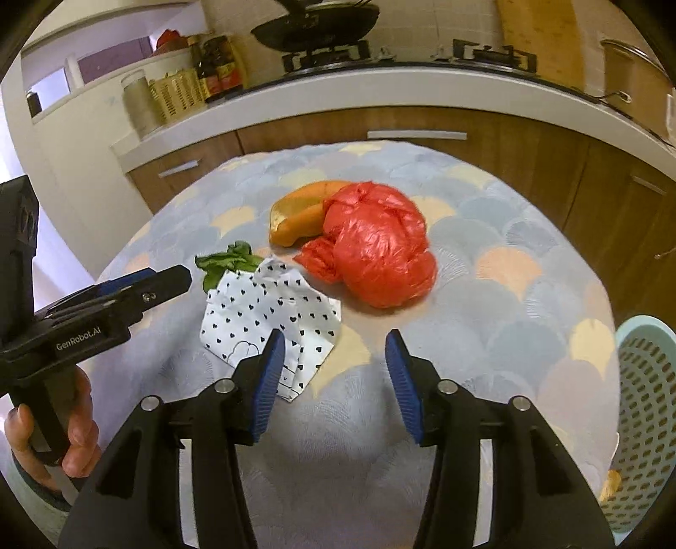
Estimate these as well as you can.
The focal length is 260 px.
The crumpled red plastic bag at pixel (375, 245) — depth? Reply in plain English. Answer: The crumpled red plastic bag at pixel (375, 245) appears at a camera distance of 0.143 m.
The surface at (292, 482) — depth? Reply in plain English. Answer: The surface at (292, 482) appears at a camera distance of 0.102 m.
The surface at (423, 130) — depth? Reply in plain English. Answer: The surface at (423, 130) appears at a camera distance of 0.308 m.
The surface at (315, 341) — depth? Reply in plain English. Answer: The surface at (315, 341) appears at a camera distance of 0.145 m.
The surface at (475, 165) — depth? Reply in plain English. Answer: The surface at (475, 165) appears at a camera distance of 0.324 m.
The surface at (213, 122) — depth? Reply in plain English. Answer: The surface at (213, 122) appears at a camera distance of 0.349 m.
